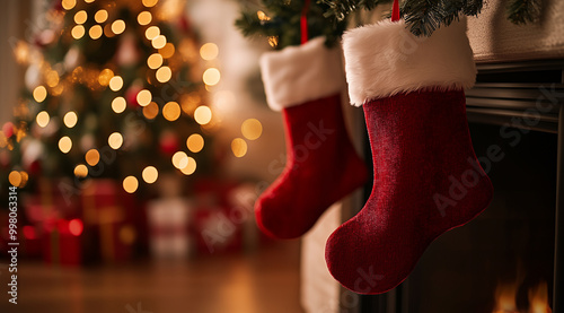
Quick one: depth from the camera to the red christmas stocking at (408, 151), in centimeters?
128.8
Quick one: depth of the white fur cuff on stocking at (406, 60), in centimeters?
127.1
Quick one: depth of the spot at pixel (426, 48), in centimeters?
127.1
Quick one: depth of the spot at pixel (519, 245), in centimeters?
148.5
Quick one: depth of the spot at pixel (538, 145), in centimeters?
142.5
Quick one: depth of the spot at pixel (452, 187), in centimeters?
129.7
